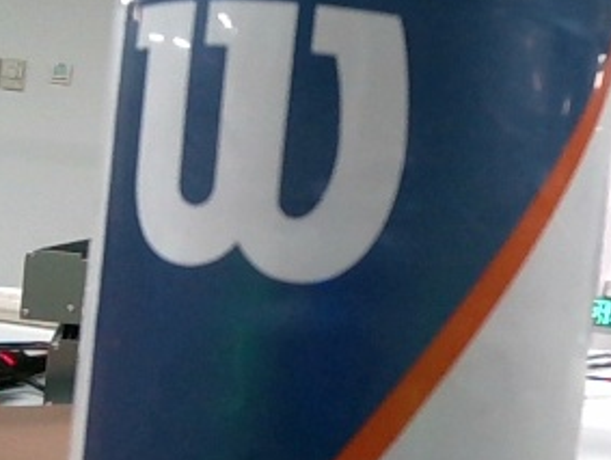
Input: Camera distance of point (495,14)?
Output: About 3.6 in from the camera.
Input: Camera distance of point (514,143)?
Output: About 3.8 in from the camera.
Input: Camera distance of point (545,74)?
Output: About 3.8 in from the camera.
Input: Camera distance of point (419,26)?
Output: About 3.6 in from the camera.
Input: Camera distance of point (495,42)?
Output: About 3.7 in from the camera.
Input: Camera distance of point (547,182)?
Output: About 3.9 in from the camera.
